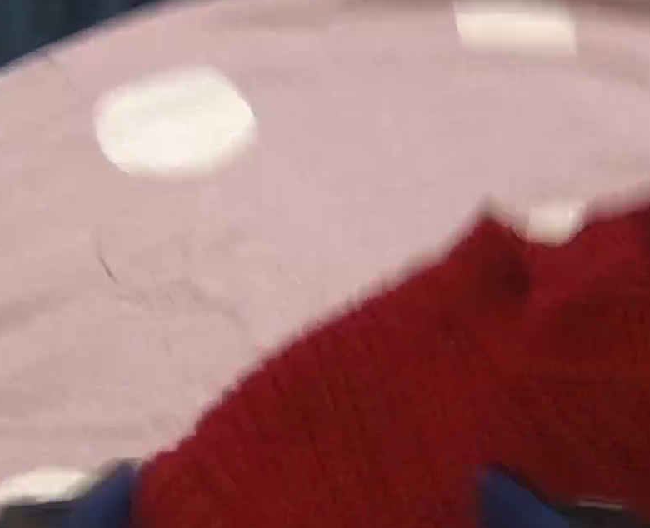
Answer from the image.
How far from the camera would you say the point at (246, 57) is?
Roughly 0.289 meters from the viewpoint.
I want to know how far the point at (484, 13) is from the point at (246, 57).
About 0.134 meters apart.
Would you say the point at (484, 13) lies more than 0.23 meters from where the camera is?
yes
